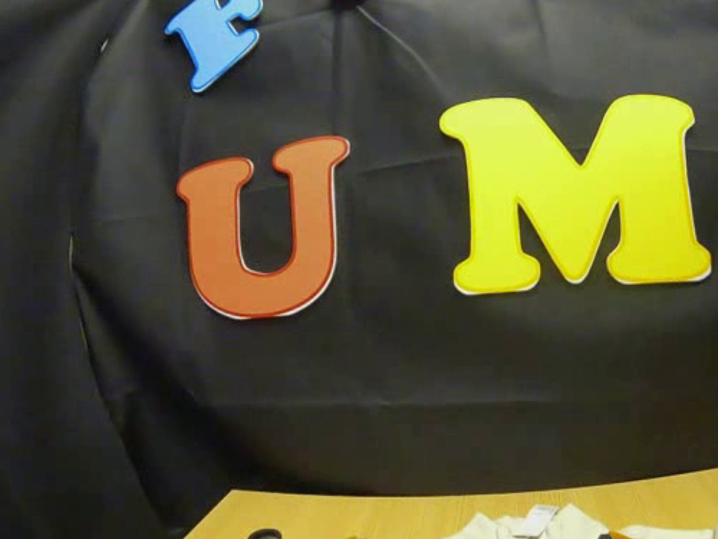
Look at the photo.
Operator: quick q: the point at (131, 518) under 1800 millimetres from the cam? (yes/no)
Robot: yes
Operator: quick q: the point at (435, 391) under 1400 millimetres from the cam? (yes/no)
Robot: yes
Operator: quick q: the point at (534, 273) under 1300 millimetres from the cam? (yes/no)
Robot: yes
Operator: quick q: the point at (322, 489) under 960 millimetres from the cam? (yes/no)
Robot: yes
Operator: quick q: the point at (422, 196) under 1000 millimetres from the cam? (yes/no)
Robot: yes
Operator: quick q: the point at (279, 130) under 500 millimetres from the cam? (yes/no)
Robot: no
